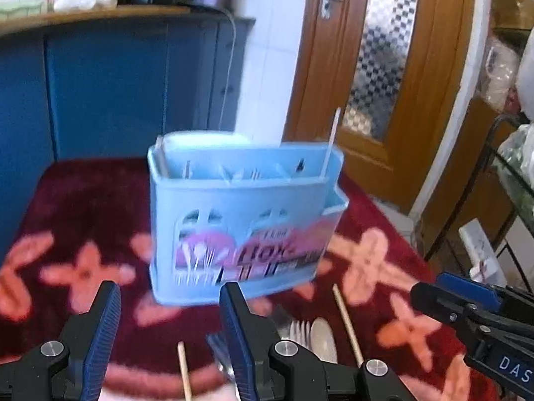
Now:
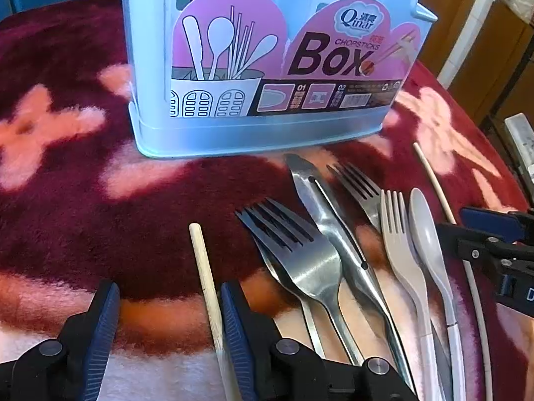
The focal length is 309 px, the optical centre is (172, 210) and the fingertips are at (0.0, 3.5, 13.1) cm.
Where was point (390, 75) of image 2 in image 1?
[308, 250]
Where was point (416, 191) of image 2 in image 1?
[319, 322]
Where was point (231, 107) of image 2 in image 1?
[206, 280]
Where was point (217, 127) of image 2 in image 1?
[199, 290]
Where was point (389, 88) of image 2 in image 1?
[311, 255]
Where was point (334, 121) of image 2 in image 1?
[273, 280]
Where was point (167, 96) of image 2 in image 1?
[172, 277]
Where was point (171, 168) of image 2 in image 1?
[172, 311]
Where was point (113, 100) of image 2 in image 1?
[140, 262]
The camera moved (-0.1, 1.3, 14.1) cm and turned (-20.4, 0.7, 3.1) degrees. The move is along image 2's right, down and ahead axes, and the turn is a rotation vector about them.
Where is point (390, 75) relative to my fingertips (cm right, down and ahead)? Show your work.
Match in image 1: (308, 250)
Lens distortion: too large to triangulate
Depth ≈ 14.2 cm
Right of the camera ≈ 13.5 cm
Down from the camera ≈ -8.4 cm
From the fingertips = (right, down, depth) - fingertips = (13.5, -8.4, 14.2) - (0.0, 3.5, 13.1) = (13.5, -11.9, 1.1) cm
Between the fingers? no
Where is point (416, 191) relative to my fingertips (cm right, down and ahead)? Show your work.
Match in image 1: (319, 322)
Lens distortion: too large to triangulate
Depth ≈ 13.4 cm
Right of the camera ≈ 13.8 cm
Down from the camera ≈ -1.0 cm
From the fingertips = (right, down, depth) - fingertips = (13.8, -1.0, 13.4) - (0.0, 3.5, 13.1) = (13.8, -4.5, 0.3) cm
Between the fingers? no
